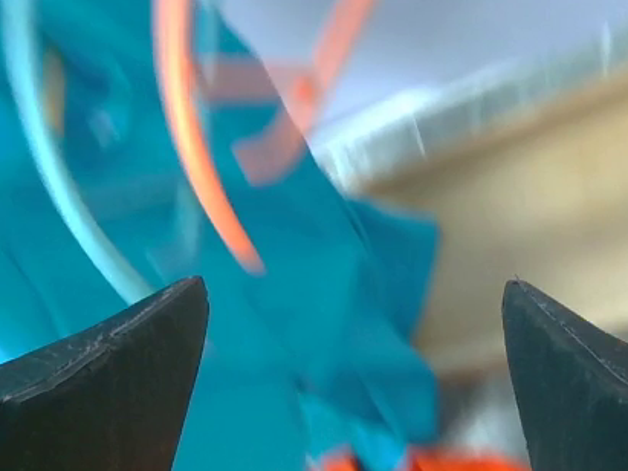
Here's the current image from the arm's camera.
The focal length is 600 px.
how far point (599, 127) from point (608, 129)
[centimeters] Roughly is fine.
1 centimeter

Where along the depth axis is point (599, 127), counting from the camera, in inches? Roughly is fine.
22 inches

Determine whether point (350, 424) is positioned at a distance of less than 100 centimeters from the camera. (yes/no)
yes

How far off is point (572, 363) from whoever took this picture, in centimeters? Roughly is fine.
9 centimeters

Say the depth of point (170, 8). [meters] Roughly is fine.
0.19 meters

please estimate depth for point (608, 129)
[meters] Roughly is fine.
0.56 meters

